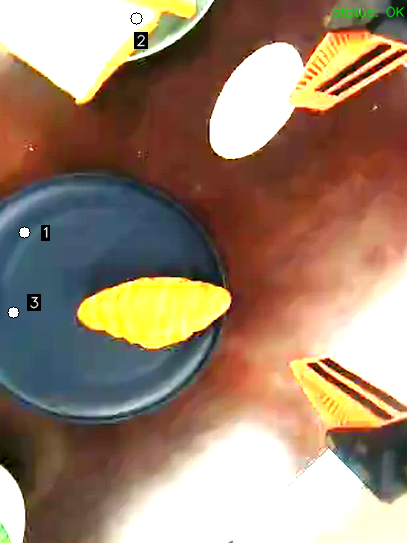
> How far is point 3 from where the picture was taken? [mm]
From where the picture was taken, point 3 is about 344 mm away.
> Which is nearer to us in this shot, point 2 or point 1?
When point 2 and point 1 are compared by distance to the camera, the closer is point 2.
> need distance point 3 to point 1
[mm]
Point 3 and point 1 are 84 mm apart.
